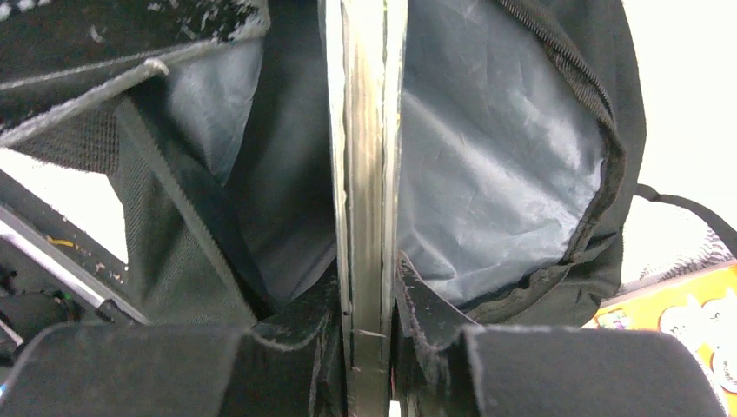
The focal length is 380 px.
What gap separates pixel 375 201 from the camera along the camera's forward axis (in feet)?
0.275

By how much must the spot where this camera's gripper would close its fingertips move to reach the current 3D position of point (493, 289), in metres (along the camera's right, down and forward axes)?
(0.105, 0.048, 0.173)

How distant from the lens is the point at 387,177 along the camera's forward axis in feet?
0.271

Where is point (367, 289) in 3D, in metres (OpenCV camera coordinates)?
(-0.001, 0.018, 0.089)

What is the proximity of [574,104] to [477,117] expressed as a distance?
2.72 inches

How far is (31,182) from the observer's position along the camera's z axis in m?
0.358

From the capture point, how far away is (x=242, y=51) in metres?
0.108

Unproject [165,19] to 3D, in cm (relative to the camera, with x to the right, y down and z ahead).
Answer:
(-5.1, -4.7, 9.1)

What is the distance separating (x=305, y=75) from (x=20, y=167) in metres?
0.309

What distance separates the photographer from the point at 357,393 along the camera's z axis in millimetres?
98

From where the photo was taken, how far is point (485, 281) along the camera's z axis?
12.67 inches

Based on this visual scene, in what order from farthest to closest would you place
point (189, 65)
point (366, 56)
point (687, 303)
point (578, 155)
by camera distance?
1. point (687, 303)
2. point (578, 155)
3. point (189, 65)
4. point (366, 56)

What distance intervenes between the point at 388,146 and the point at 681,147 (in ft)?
1.383

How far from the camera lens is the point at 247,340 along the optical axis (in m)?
0.034

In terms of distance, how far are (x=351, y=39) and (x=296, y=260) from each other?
249 mm

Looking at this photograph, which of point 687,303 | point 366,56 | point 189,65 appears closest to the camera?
point 366,56

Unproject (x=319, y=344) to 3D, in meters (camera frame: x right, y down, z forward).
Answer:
(-0.008, 0.021, 0.060)

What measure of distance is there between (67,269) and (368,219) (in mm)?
400

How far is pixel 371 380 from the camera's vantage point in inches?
3.80

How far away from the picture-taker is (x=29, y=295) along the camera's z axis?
1.058ft

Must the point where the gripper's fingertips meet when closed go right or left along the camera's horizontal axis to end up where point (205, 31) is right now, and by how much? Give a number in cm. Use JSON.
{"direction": "left", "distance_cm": 4.2}

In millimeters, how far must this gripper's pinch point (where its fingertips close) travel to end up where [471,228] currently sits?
190

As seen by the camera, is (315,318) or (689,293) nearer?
(315,318)

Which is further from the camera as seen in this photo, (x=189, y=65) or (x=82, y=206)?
(x=82, y=206)

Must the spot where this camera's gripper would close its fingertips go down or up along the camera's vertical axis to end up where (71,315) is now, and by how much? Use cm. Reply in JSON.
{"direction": "down", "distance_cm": 7.6}

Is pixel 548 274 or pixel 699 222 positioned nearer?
pixel 548 274

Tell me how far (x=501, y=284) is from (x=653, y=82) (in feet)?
0.863
